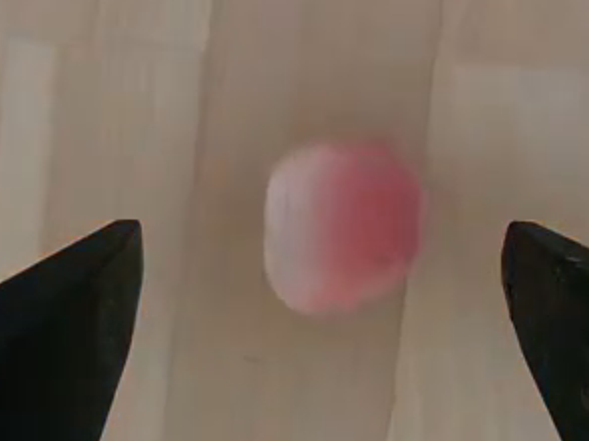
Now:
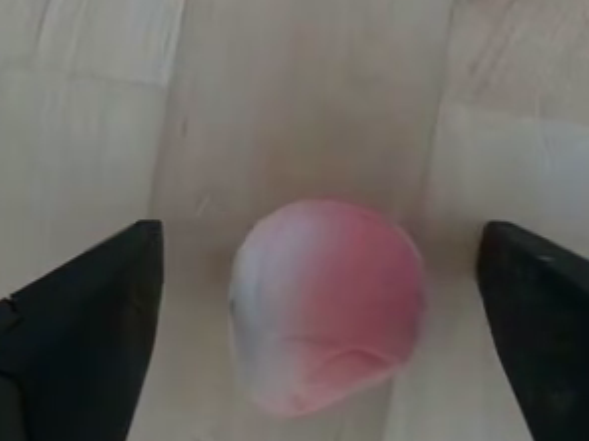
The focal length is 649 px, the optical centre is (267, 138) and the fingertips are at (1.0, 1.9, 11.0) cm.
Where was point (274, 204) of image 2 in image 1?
[298, 146]
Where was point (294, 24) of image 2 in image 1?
out of view
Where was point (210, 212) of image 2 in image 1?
[246, 154]
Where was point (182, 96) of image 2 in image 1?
[217, 61]
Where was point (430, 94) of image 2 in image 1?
[428, 49]
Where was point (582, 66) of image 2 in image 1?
[558, 21]
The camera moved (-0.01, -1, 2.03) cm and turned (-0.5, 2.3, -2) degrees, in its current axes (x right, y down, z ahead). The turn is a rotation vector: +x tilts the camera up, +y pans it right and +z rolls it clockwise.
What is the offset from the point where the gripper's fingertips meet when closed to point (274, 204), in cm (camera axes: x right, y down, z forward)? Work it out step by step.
Same point in image 1: (298, 146)
Lens distortion: small
With the camera's turn undone = (298, 146) rotated by (0.5, -2.3, 2) degrees = (272, 141)
Shift in y = 141 − 204 = -63 px
Pixels from centre = 141 − 138 = 3 px
Depth = (focal length × move down − pixels from centre × move ahead) / shift = (649 × (-1) − 3 × 2.03) / (-63) = (-649 − 6.09) / (-63) = -655.09 / (-63) = 10.4 cm
Right of the camera = (x − centre x) × depth / focal length = (274 − 267) × 10.4 / 649 = 0.1 cm
Down from the camera = (y − centre y) × depth / focal length = (204 − 138) × 10.4 / 649 = 1.1 cm
Offset = (right, down, depth) − fingertips = (0.1, 1.1, 10.4) − (1.0, 1.9, 11.0) = (-0.9, -0.8, -0.6) cm
Between the fingers? yes
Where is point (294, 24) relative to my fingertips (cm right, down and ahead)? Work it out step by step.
Same point in image 1: out of view, so can't triangulate
Estimated depth ≈ 11.0 cm
Right of the camera = (x − centre x) × depth / focal length = (294 − 267) × 11.0 / 649 = 0.5 cm
Down from the camera = (y − centre y) × depth / focal length = (24 − 138) × 11.0 / 649 = -1.9 cm
Offset = (right, down, depth) − fingertips = (0.5, -1.9, 11.0) − (1.0, 1.9, 11.0) = (-0.5, -3.8, 0.0) cm
Between the fingers? no
